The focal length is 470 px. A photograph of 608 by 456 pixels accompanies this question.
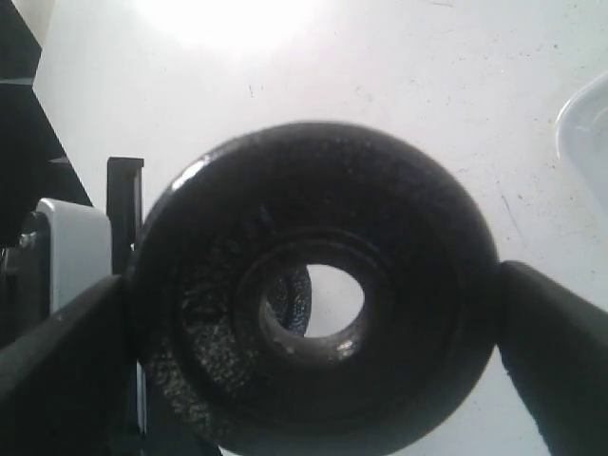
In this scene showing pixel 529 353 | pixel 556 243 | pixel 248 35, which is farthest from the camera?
pixel 248 35

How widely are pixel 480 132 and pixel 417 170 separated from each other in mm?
217

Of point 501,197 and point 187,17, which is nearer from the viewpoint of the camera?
point 501,197

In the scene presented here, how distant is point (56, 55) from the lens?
0.833 meters

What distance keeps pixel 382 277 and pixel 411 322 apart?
0.038 ft

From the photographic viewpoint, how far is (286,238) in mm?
99

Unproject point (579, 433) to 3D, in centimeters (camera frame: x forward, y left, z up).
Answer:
(7.9, -4.6, -3.7)

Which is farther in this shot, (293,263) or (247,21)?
(247,21)

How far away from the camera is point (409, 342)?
10.2 centimetres

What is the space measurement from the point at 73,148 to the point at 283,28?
46.2 cm

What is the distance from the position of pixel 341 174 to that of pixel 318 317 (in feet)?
0.929

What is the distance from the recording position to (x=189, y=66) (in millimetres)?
533

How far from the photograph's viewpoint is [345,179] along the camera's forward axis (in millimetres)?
97

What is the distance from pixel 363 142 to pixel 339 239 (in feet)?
0.069

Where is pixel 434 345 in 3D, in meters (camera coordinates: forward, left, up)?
(0.102, -0.028, -0.029)

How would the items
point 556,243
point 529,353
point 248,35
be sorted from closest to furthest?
point 529,353
point 556,243
point 248,35

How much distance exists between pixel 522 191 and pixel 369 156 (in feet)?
0.681

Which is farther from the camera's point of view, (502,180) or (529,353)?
(502,180)

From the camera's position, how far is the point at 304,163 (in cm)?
9.6

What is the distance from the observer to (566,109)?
260mm

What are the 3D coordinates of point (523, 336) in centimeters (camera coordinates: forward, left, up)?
(9.5, -4.4, -2.6)

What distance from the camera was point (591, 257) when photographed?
244 millimetres

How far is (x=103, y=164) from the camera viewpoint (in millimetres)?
656
